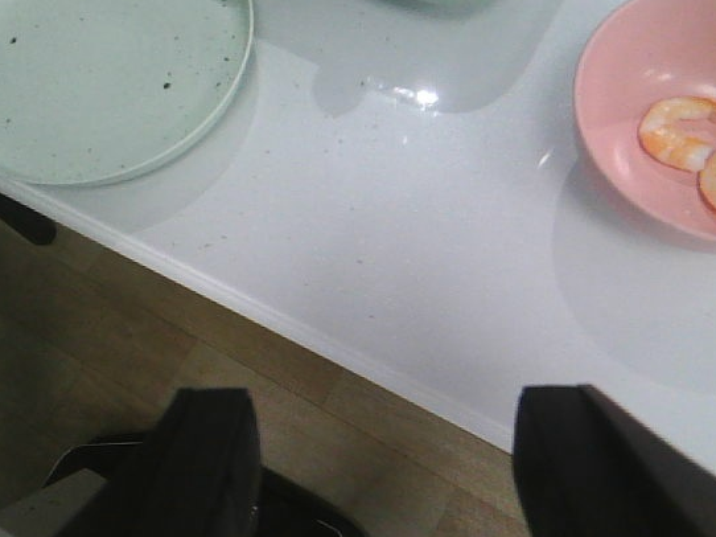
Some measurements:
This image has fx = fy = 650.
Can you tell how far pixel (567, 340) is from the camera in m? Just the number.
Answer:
0.313
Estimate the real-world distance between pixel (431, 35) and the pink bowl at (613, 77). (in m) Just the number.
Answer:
0.109
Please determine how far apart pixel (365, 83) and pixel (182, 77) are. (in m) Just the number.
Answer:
0.103
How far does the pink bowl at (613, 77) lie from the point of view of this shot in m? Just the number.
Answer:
0.317
